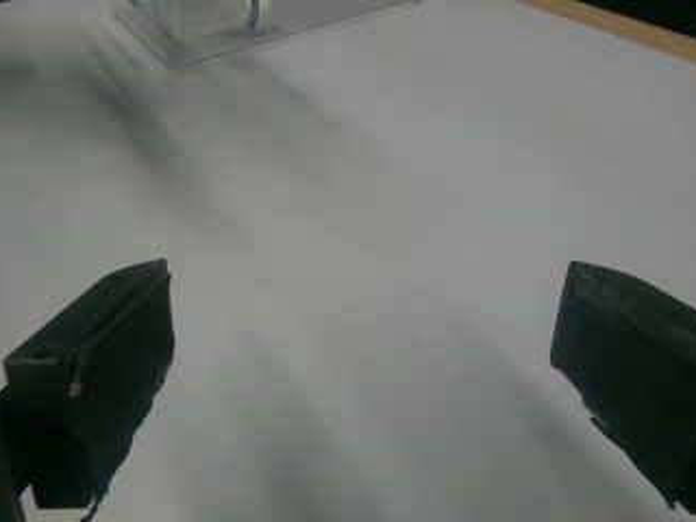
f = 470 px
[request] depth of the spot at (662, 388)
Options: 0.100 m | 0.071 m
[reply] 0.071 m
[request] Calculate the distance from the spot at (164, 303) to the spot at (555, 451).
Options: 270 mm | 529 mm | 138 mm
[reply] 138 mm
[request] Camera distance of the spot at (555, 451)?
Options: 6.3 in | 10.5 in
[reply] 6.3 in
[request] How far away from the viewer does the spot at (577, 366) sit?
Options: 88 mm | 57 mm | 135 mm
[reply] 88 mm
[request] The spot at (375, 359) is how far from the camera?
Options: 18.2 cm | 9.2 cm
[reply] 18.2 cm
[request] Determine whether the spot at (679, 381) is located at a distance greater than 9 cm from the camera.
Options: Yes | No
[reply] No
